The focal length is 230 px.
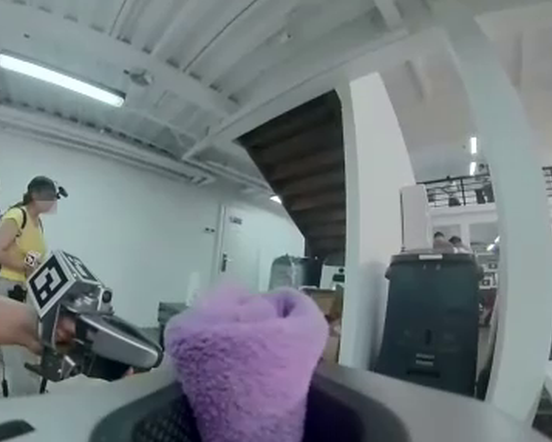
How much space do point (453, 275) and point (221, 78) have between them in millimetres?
2392

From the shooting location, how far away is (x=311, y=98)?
1.95 m

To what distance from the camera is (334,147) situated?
247.5cm

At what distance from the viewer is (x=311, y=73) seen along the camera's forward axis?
1.67 metres

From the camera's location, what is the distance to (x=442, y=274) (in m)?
1.18

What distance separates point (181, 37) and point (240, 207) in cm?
309.2

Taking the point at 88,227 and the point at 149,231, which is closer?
the point at 88,227

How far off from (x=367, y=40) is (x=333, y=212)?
200.5 cm

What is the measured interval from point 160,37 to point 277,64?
1.00 meters

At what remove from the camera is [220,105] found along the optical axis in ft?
7.33

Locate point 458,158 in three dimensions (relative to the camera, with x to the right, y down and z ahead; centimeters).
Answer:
(446.4, -156.8, 499.7)

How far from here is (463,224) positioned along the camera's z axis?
500.3cm

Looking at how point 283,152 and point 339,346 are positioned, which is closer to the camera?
point 339,346

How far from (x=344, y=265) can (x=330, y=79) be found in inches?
62.60

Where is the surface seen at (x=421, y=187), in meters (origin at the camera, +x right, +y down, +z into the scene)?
(1.611, -0.381, 2.423)

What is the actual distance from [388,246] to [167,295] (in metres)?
2.98

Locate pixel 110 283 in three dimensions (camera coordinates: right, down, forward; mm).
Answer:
(-2160, 805, 2563)

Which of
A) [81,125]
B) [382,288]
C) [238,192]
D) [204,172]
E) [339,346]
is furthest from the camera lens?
[238,192]

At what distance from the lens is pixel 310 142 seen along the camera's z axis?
254.5 centimetres

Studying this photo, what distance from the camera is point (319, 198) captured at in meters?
3.02

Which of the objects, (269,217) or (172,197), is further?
(269,217)

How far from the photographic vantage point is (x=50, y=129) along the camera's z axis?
2.00m

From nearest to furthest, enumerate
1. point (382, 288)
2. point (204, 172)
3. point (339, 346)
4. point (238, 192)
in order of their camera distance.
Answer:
point (339, 346)
point (382, 288)
point (204, 172)
point (238, 192)
